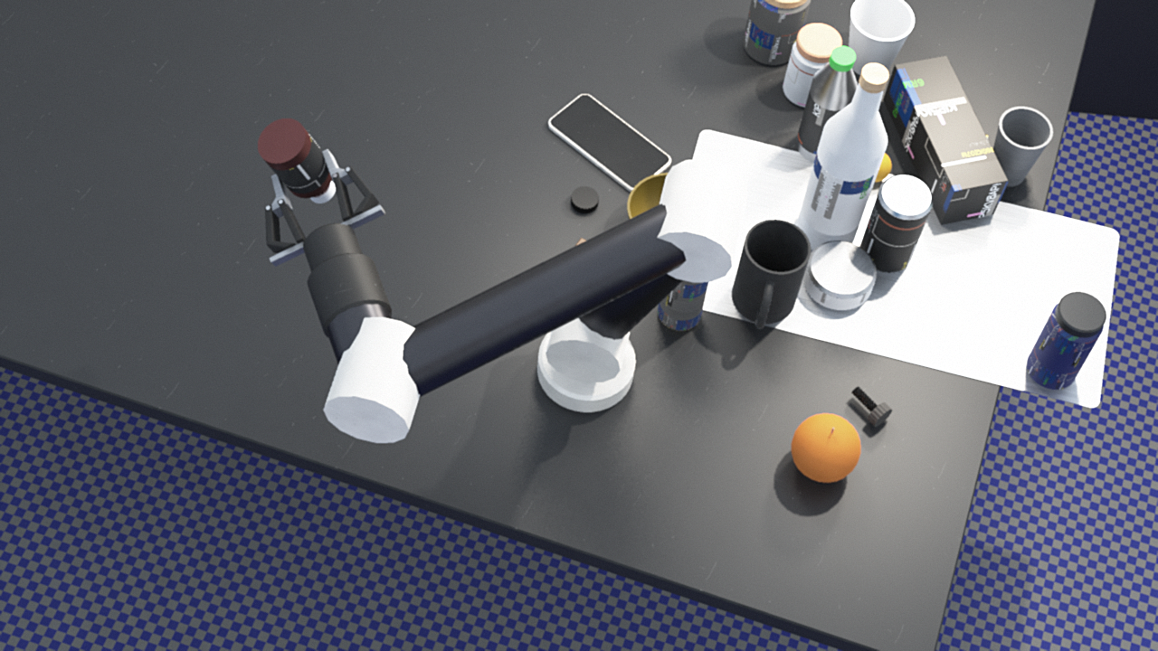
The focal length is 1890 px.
depth at the jar @ (1067, 340): 2.16 m
measured distance the jar @ (1067, 340) to the cup @ (878, 31): 0.56 m
excess range of the cup @ (878, 31) relative to the bottle @ (296, 160): 0.56 m
the point at (423, 314) depth (from camera): 2.25 m
